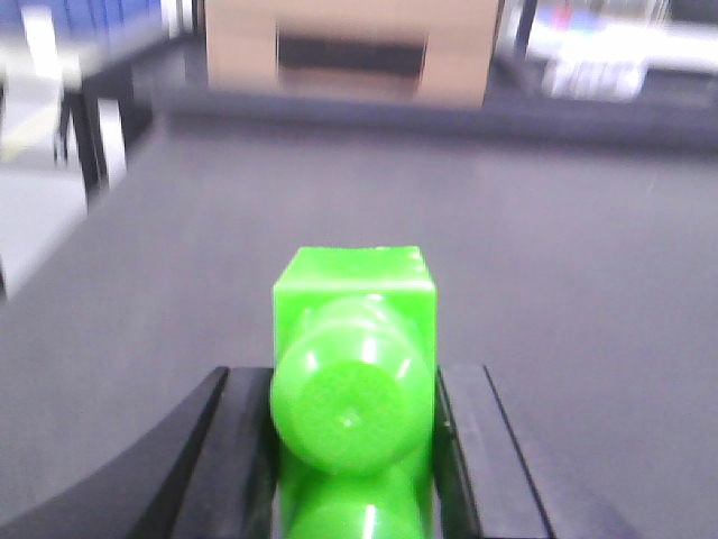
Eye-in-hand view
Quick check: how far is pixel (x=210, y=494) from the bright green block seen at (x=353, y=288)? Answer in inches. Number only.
1.6
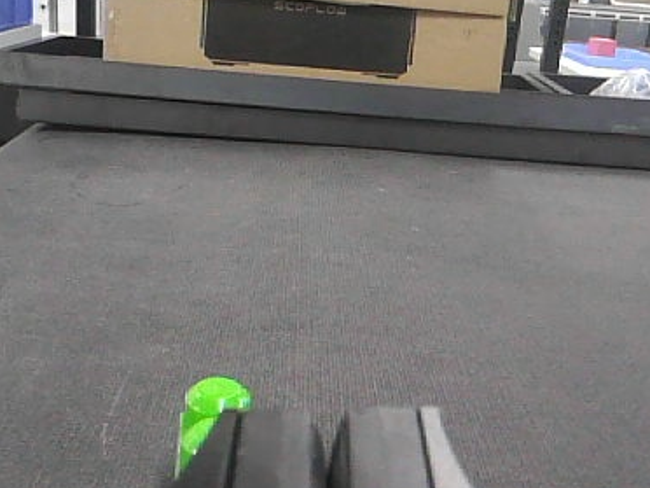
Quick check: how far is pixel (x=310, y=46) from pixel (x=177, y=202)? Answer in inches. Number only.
12.0
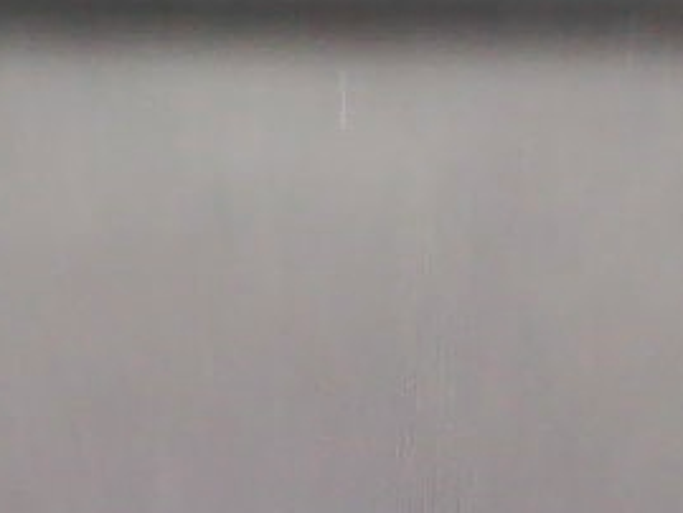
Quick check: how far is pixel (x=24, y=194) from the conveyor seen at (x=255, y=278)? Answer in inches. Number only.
6.9
